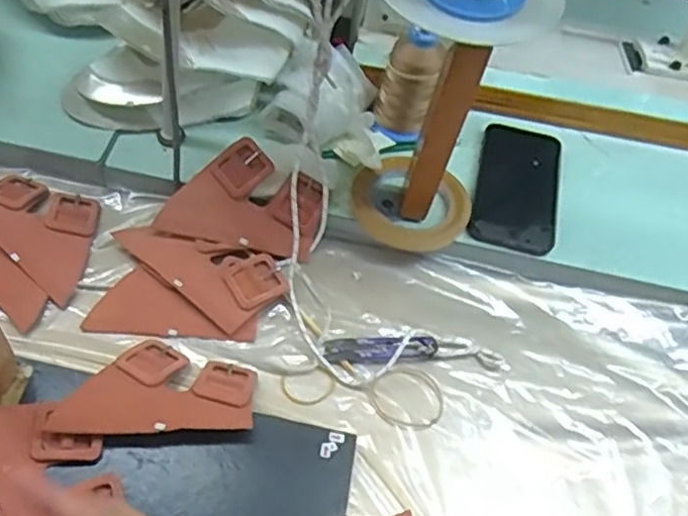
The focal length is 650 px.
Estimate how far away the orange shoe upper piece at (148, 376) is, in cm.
53.0
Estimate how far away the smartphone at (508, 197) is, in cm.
66.6
